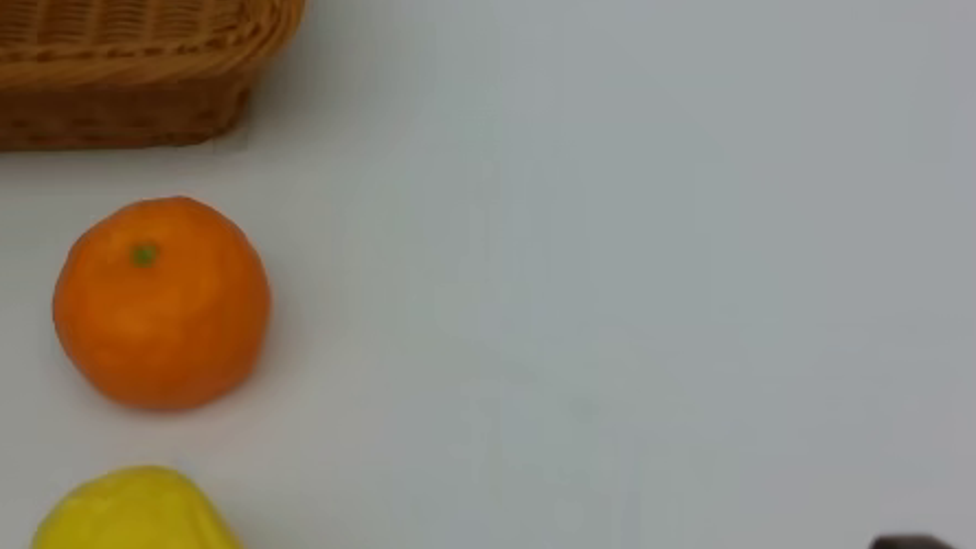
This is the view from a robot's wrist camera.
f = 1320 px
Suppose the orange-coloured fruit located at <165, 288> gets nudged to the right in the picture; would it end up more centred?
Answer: yes
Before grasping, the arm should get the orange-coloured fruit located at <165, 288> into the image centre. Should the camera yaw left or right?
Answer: left
